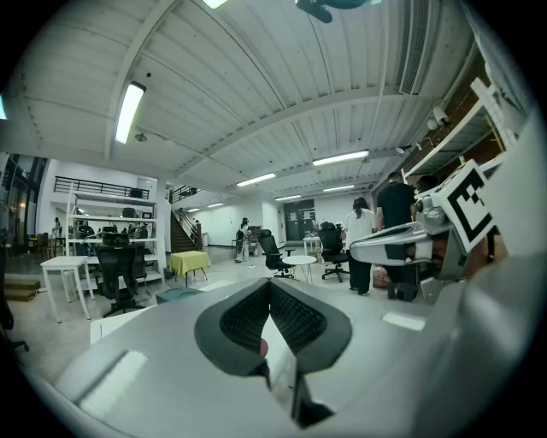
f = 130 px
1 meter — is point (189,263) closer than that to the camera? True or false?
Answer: false
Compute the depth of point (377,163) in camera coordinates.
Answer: 3.43 meters
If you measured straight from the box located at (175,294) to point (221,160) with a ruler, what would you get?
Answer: 3.24 meters
